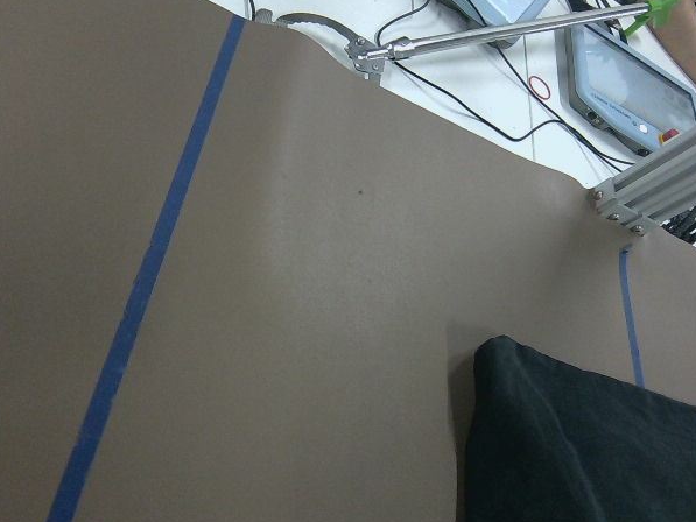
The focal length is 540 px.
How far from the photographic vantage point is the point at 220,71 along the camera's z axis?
0.38m

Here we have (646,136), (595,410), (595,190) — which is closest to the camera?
(595,410)

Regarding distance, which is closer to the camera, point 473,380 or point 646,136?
point 473,380

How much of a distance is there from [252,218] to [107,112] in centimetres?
10.7

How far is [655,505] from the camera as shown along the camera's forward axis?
393mm

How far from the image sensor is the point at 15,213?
0.918 ft

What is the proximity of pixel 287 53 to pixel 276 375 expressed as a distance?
252mm

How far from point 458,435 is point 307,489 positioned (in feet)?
0.36

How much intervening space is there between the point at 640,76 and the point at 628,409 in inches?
27.78

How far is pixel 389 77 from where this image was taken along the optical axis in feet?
2.10

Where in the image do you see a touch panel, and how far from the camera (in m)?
(627,75), 0.896 m

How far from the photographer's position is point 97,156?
1.027 ft

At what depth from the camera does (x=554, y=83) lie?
2.678 ft

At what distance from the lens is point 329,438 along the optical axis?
0.31 meters

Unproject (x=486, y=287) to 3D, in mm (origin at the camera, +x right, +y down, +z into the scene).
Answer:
(107, 20, 418)

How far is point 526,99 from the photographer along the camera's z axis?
30.01 inches

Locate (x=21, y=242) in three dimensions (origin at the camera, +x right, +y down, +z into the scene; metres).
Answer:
(-0.166, -0.009, 0.275)

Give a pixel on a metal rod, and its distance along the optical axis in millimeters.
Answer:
(498, 29), 701 millimeters

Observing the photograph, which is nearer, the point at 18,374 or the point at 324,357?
the point at 18,374
